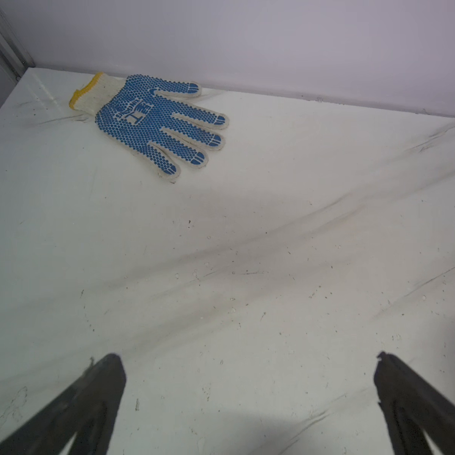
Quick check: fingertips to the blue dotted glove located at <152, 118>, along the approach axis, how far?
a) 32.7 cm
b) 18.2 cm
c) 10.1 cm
a)
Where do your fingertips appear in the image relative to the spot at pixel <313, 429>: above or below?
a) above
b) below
a)
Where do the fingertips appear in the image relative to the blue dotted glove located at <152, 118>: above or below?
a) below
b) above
a)
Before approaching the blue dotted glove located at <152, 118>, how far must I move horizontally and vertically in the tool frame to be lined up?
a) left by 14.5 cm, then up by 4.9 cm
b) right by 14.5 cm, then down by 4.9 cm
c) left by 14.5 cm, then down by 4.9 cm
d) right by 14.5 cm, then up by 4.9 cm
a)
